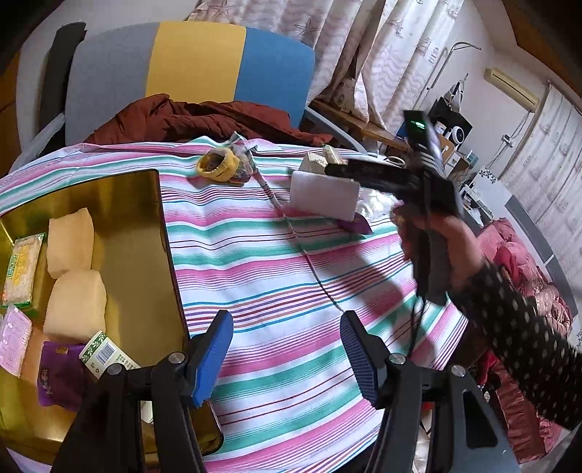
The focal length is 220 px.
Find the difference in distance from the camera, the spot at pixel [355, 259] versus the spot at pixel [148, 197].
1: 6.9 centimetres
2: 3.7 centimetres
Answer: 1
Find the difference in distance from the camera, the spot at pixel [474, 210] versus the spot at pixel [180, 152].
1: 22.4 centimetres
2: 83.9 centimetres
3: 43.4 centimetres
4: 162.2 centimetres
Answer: 4
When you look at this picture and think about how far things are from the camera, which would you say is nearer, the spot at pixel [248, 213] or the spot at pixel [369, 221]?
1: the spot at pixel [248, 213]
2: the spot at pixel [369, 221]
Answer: 1
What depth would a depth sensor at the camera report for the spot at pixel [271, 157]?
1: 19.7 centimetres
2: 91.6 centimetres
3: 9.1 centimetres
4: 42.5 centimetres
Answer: 4
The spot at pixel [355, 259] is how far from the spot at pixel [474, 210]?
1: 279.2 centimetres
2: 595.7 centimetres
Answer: 1
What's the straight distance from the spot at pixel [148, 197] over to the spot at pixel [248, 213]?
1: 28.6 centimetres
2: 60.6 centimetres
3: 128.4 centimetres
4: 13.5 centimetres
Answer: 4
